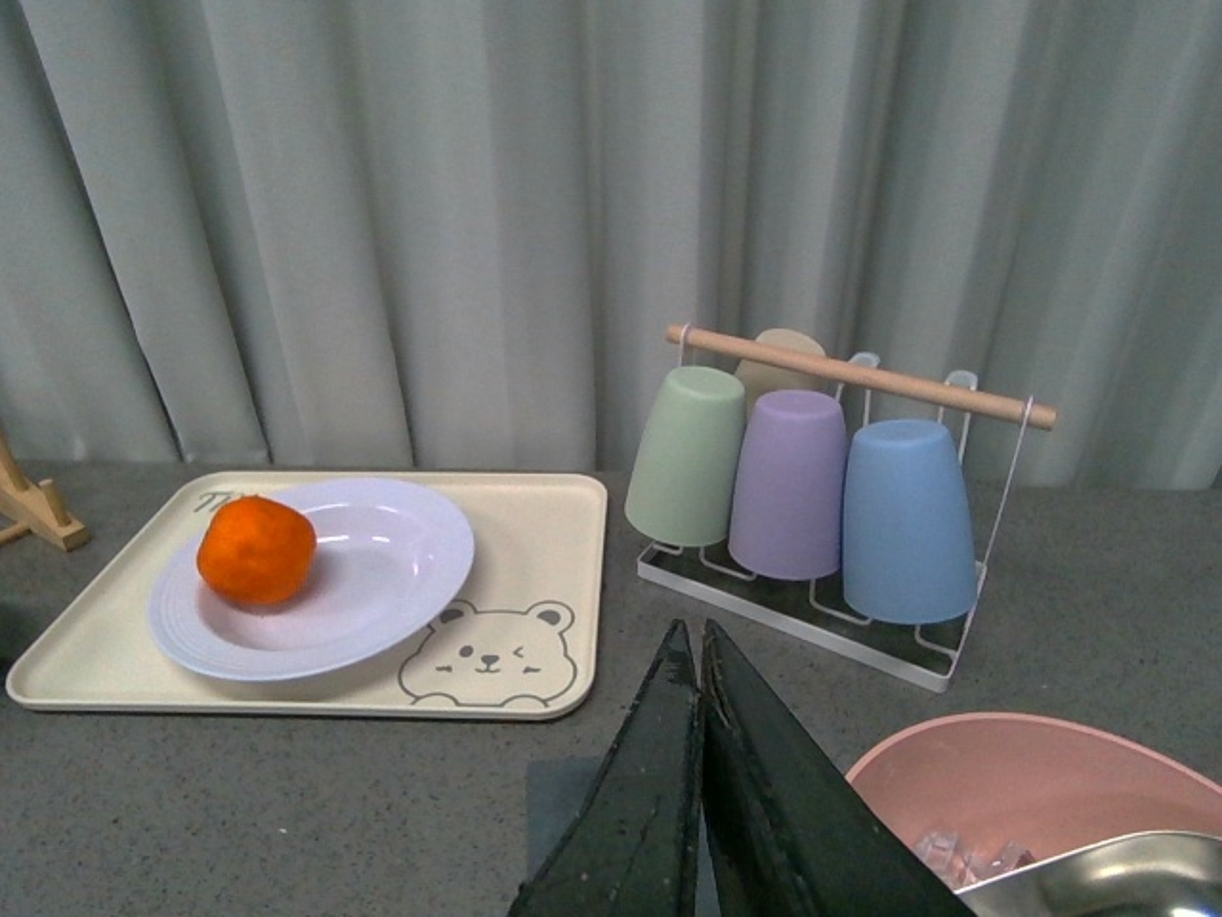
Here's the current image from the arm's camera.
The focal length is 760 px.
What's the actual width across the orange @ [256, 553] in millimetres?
~71 mm

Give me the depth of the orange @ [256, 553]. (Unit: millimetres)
~512 mm

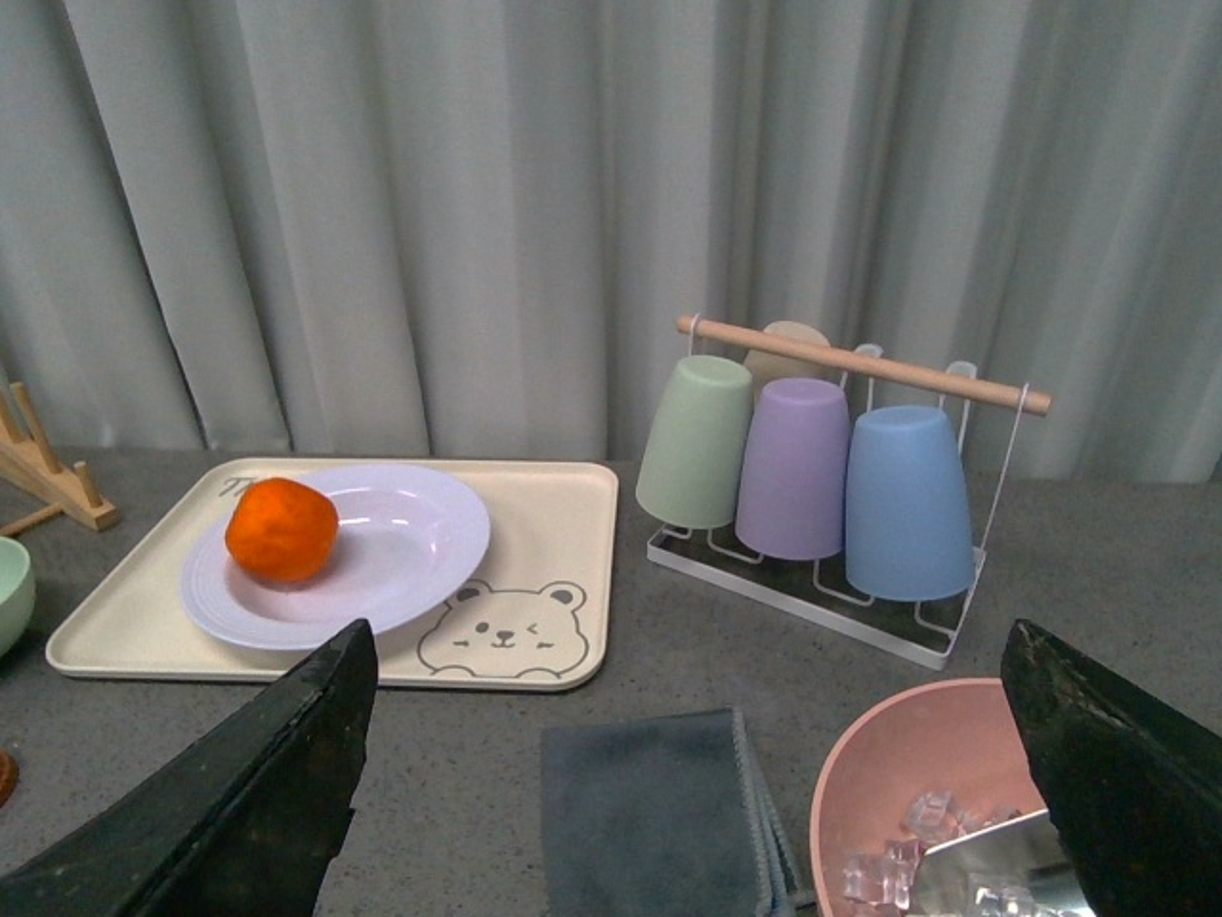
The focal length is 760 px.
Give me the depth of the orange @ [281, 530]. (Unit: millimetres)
~536 mm

